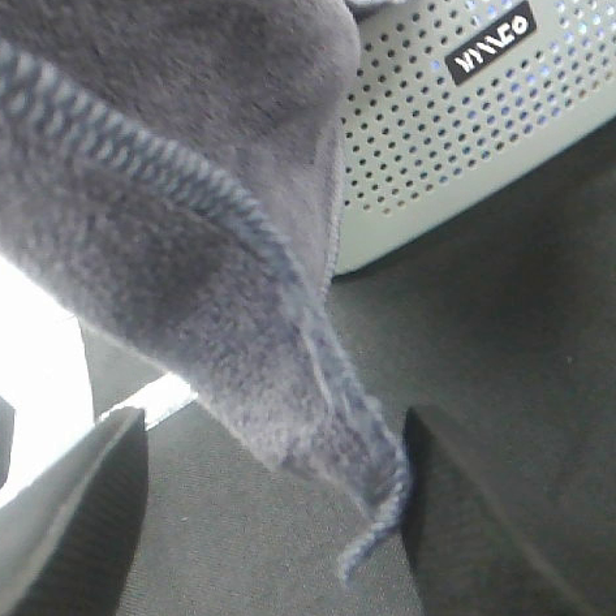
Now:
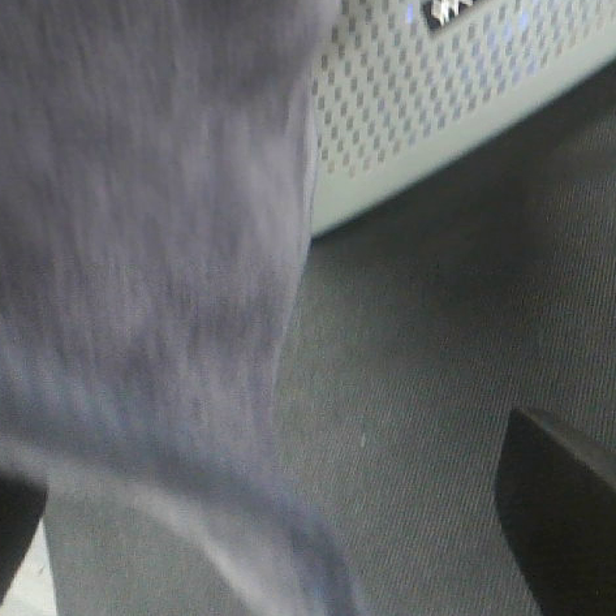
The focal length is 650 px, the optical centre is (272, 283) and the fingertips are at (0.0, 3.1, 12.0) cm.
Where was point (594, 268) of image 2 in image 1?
out of view
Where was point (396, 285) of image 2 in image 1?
[430, 315]
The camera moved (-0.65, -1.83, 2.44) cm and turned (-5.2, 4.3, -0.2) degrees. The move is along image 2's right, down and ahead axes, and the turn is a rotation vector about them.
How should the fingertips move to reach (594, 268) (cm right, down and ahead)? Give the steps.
Same point in image 1: out of view, so can't triangulate
Estimated depth ≈ 32.0 cm
Right of the camera ≈ 15.7 cm
Down from the camera ≈ -0.7 cm
Offset = (right, down, depth) - fingertips = (15.7, -0.7, 32.0) - (0.0, 3.1, 12.0) = (15.7, -3.8, 20.0) cm
If I closed now, would that point be between the fingertips? no
